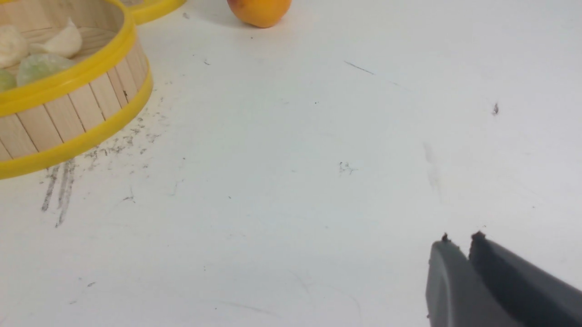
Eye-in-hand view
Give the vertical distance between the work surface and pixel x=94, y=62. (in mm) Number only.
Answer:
63
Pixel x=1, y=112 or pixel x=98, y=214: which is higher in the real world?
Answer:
pixel x=1, y=112
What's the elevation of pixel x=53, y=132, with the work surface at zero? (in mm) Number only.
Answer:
27
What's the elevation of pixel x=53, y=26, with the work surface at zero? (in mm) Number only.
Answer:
34
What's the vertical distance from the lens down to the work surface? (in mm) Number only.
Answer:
219
